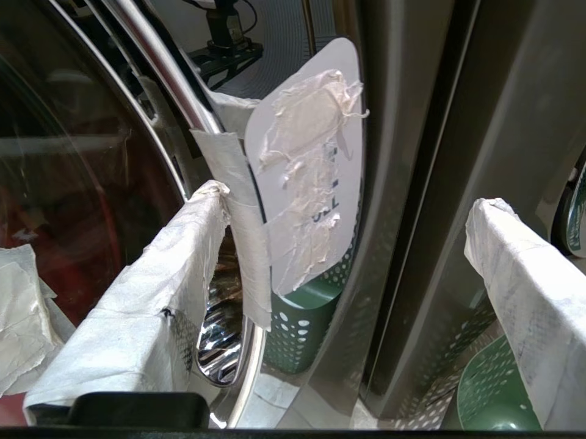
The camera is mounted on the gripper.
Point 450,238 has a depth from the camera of 31.7 centimetres.
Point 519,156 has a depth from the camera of 27.4 centimetres.
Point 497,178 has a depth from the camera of 28.5 centimetres.
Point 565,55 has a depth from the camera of 21.6 centimetres.
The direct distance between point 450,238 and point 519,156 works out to 8.1 centimetres.
